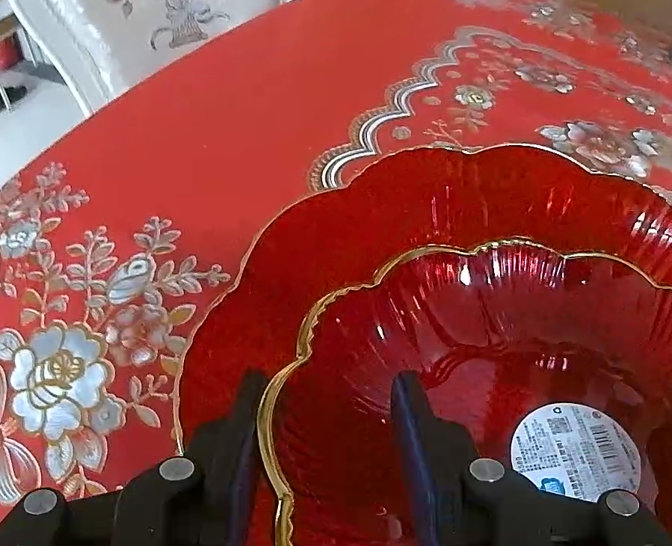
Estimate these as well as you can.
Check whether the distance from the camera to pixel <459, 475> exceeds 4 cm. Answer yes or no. yes
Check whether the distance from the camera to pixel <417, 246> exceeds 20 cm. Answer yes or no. no
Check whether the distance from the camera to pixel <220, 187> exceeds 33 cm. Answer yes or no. no
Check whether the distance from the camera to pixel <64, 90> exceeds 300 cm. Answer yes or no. no
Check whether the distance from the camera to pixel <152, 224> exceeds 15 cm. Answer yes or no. yes
